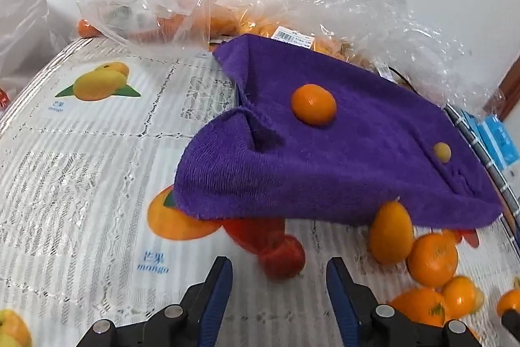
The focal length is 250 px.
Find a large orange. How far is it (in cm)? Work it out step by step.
Position in the image: (312, 104)
Opposite edges: (293, 93), (334, 117)
Apparent size = √((334 − 293)² + (117 − 93)²) = 48 px
Physical size ≈ 4.1 cm
Distance = focal length × physical size ÷ apparent size = 250 × 4.1 ÷ 48 = 21.4 cm
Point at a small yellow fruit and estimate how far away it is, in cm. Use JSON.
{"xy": [96, 85], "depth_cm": 16.9}
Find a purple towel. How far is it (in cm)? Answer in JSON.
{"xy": [255, 161], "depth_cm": 12.7}
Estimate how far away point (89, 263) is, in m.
0.10
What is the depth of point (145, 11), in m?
0.18
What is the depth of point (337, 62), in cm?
27.9
